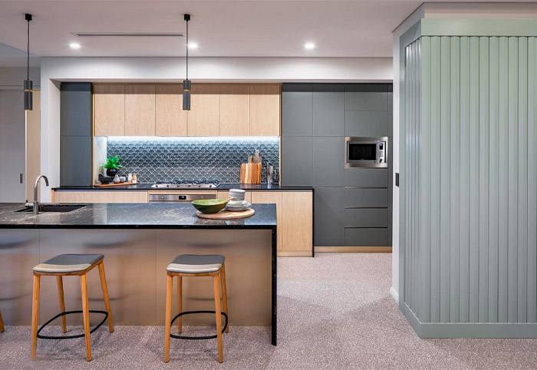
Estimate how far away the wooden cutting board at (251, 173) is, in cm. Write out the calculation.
Opposite edges: (250, 162), (250, 184)
True size ≈ 31.4 cm
Size in the image = 184 - 162 = 22 px
Focal length ≈ 390 px
Distance from the camera = focal length × true size / size in the image = 390 × 31.4 / 22 = 556.6 cm
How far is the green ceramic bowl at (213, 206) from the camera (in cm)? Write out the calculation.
Opposite edges: (191, 201), (229, 200)
True size ≈ 27.8 cm
Size in the image = √((229 - 191)² + (201 - 200)²) = 38 px
Distance from the camera = focal length × true size / size in the image = 390 × 27.8 / 38 = 285.3 cm
